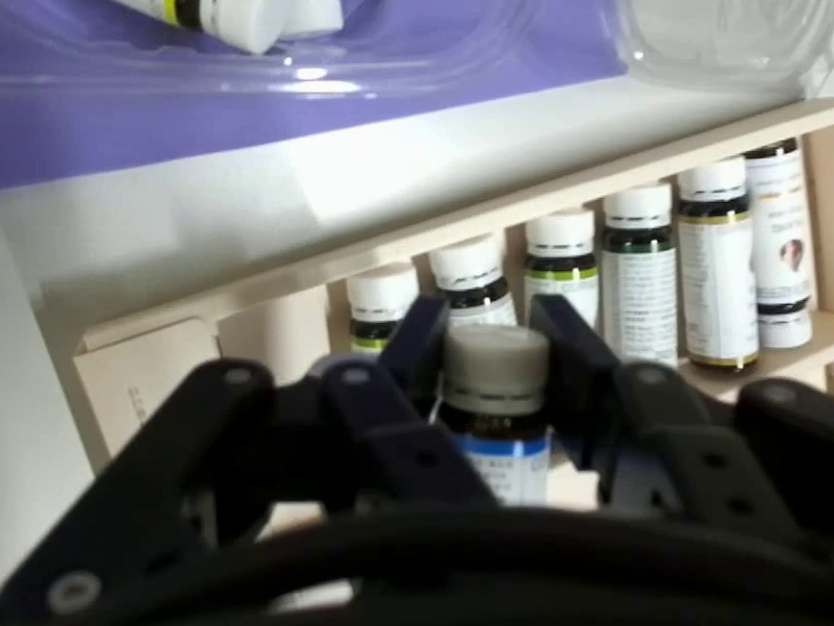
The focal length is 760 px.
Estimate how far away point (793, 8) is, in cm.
29.6
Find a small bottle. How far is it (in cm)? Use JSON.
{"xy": [640, 335], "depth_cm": 26.4}
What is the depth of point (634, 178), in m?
0.252
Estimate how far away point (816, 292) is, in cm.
30.4
